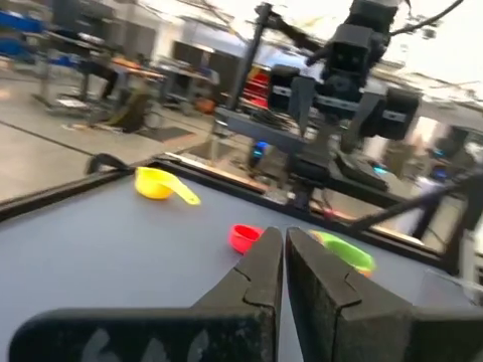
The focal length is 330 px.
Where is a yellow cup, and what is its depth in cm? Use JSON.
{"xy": [158, 184], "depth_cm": 61.5}
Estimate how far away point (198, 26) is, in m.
4.85
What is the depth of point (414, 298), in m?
0.56
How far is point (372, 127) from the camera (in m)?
0.40
